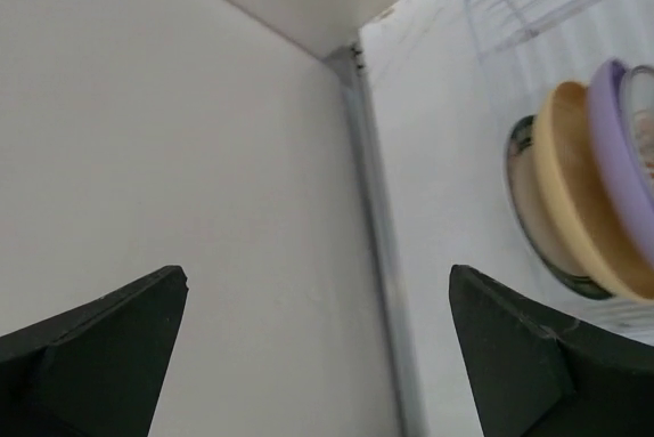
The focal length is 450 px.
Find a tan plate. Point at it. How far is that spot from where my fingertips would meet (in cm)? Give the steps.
Where the fingertips would meet: at (313, 274), depth ≈ 14.9 cm
Tan plate: at (582, 212), depth ≈ 30.7 cm
Forward = object depth − fingertip depth = 30.7 − 14.9 = 15.8 cm
Right of the fingertips ≈ 18.0 cm
Down from the fingertips ≈ -2.5 cm
Straight-line distance = √(forward² + right² + down²) = √(15.8² + 18.0² + (-2.5)²) = 24.1 cm
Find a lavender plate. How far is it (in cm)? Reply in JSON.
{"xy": [620, 170], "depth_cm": 28.6}
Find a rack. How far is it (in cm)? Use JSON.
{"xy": [560, 8], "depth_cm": 52.3}
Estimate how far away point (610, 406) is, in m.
0.065
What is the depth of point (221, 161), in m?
0.565
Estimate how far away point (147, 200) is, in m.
0.469
